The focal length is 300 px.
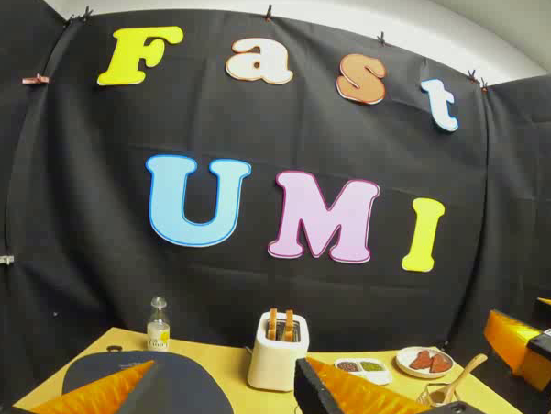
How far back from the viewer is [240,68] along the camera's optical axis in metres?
0.960

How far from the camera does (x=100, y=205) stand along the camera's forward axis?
830 mm

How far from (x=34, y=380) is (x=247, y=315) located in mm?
905

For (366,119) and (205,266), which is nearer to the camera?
(205,266)

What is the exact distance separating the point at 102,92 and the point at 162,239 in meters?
0.671

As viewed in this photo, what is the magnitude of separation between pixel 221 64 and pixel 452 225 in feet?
3.663

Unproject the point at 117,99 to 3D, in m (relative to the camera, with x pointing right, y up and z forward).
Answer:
(-0.545, 0.455, 0.880)

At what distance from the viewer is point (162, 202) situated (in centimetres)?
87.6

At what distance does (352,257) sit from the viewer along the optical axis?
0.953 m

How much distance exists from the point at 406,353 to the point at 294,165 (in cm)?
79.6

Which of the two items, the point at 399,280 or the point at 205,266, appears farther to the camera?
the point at 399,280

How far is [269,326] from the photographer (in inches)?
26.61

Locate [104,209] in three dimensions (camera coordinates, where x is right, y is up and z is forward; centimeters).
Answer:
(-55.1, -0.1, 83.2)

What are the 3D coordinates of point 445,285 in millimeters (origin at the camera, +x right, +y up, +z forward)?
(696, -335, 1000)

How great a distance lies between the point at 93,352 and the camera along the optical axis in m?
0.607

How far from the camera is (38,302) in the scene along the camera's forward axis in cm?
72.5

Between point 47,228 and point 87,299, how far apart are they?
1.051 ft

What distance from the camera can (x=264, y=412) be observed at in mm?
488

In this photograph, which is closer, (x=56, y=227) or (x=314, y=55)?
(x=56, y=227)

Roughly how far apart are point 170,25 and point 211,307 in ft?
4.124

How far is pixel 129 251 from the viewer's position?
0.837 m
